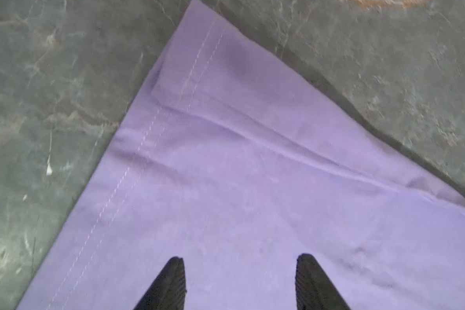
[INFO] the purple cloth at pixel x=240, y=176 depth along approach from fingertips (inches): 2.8
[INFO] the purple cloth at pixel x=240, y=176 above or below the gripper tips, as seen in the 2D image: above
